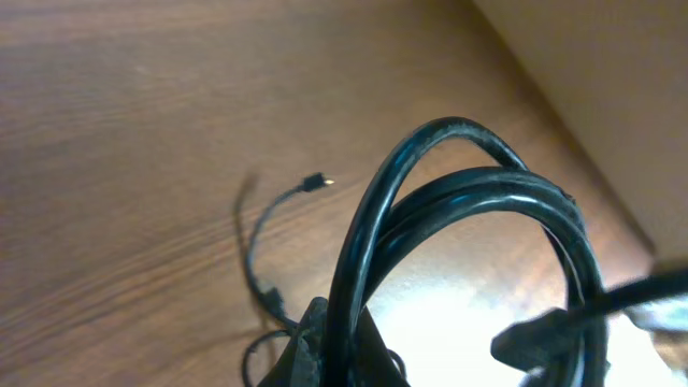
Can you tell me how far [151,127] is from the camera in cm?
35.1

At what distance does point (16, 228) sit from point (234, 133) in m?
0.20

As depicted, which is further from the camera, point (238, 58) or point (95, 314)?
point (238, 58)

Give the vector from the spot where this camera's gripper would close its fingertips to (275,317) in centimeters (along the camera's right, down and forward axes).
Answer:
(-6.5, 8.3, 23.5)

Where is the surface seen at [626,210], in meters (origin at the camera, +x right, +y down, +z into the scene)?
(0.574, 0.032, 0.705)

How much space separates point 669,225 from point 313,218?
2.348 ft

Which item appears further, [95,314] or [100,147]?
[100,147]

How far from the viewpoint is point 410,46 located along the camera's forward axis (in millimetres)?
596

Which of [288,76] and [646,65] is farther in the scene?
[646,65]

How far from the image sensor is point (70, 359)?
0.841 ft

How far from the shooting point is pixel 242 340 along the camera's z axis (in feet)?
1.02

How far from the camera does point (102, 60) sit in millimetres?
356

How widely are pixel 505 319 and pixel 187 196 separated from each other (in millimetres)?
413

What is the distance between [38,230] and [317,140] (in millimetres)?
281

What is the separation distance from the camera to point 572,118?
2.367ft

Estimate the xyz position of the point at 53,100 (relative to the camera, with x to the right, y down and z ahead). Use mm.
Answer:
(-271, -87, 321)

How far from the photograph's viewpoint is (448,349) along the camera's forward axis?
398 mm

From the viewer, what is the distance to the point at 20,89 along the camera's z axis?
313 millimetres

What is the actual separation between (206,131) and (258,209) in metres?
0.10

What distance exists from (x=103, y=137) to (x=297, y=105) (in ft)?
0.69

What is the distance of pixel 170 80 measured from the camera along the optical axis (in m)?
0.38

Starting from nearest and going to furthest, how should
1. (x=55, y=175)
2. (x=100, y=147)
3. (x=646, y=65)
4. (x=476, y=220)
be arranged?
1. (x=55, y=175)
2. (x=100, y=147)
3. (x=476, y=220)
4. (x=646, y=65)

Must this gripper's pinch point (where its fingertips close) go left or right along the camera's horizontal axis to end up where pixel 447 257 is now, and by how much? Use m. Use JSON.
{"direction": "right", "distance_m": 0.134}

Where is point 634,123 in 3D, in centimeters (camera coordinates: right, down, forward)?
(54.3, -13.4, 64.7)

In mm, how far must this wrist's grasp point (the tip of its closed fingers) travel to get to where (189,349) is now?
254

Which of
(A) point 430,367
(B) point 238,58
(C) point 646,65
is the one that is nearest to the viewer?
(A) point 430,367

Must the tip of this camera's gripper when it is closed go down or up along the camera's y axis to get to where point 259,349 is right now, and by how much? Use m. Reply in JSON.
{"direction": "down", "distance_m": 0.107}
